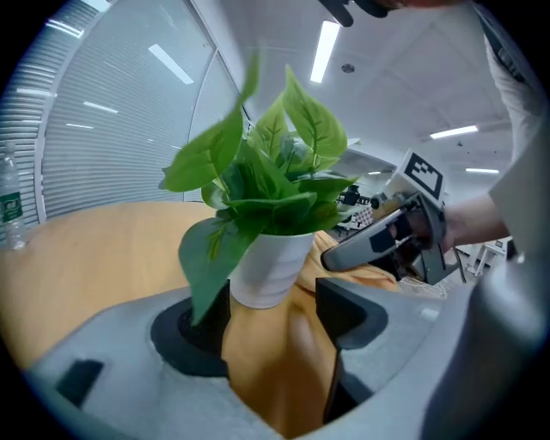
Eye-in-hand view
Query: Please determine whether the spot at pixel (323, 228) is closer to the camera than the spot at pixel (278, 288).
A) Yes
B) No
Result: A
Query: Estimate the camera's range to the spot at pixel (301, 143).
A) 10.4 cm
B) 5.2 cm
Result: A
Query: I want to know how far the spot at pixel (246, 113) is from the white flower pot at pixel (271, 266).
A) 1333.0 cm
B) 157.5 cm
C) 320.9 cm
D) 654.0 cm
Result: C
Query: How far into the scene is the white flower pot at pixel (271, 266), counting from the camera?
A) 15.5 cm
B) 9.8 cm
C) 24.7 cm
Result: B
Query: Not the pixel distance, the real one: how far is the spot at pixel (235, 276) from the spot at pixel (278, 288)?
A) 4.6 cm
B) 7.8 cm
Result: A
